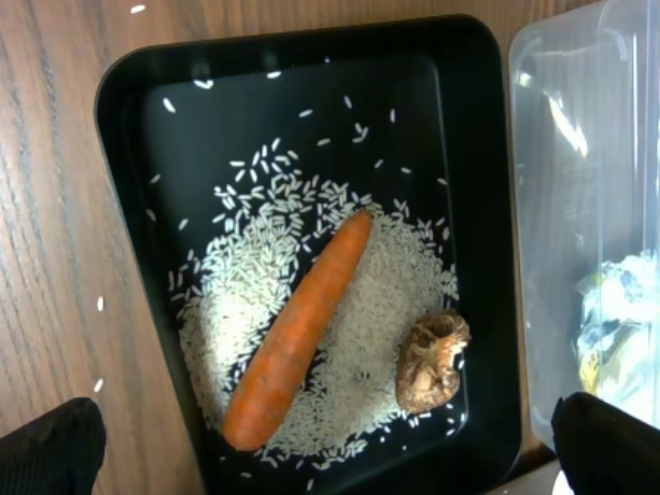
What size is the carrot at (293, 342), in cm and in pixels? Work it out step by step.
True size ≈ 13.4 cm
Edges: (235, 448), (365, 211)
Size in pixels = √((365 - 235)² + (448 - 211)²) = 270 px
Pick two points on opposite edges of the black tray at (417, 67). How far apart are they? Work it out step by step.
True size ≈ 19.0 cm
Edges: (148, 294), (512, 257)
Size in pixels = √((512 - 148)² + (294 - 257)²) = 366 px
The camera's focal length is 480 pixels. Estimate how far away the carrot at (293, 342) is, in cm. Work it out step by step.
Depth = focal length × true size / size in pixels = 480 × 13.4 / 270 = 23.8 cm
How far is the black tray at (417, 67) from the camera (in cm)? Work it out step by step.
Depth = focal length × true size / size in pixels = 480 × 19.0 / 366 = 24.9 cm
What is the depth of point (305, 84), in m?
0.234
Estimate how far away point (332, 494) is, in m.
0.292
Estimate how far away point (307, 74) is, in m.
0.234
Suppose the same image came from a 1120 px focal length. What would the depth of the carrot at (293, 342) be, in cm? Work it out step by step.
Depth = focal length × true size / size in pixels = 1120 × 13.4 / 270 = 55.6 cm
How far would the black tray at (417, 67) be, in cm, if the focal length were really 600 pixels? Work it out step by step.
Depth = focal length × true size / size in pixels = 600 × 19.0 / 366 = 31.1 cm
